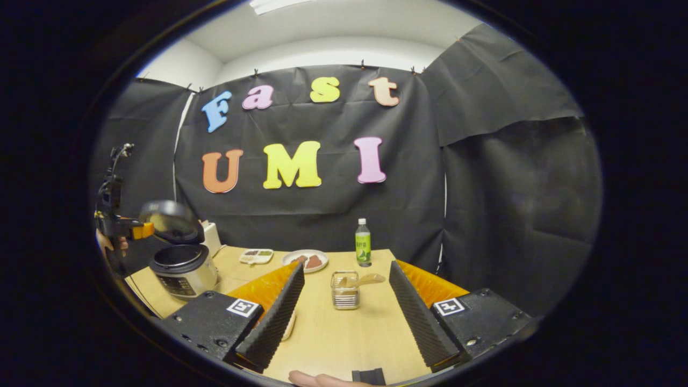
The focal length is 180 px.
Distance of point (310,169) from the lens (centimeters)? Roughly is fine. Spell it out. ninety-eight centimetres
Tell me which of point (433,306) and point (374,156) is more distant from the lens. point (374,156)
Is it point (297,213) or point (273,291) that's farther from the camera? point (297,213)
camera to point (276,296) distance pls
I need it in centimeters. Roughly is fine. Spell it out. nine centimetres
